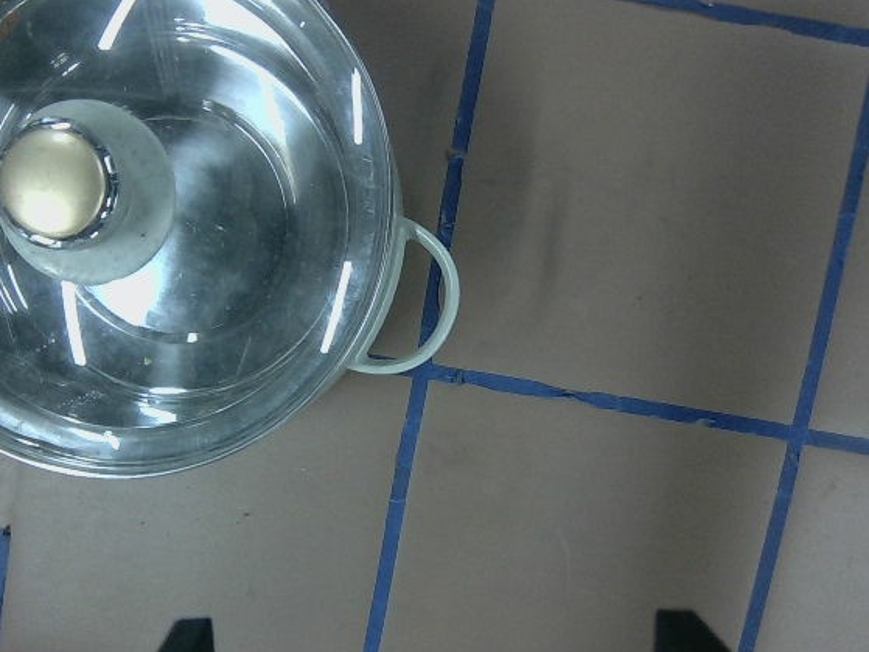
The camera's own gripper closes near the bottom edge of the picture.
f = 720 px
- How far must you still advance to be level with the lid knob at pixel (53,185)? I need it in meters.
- Approximately 0.097 meters
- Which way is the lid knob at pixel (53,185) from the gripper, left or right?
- Left
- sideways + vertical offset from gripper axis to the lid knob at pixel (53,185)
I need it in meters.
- Left 0.122 meters, up 0.110 meters
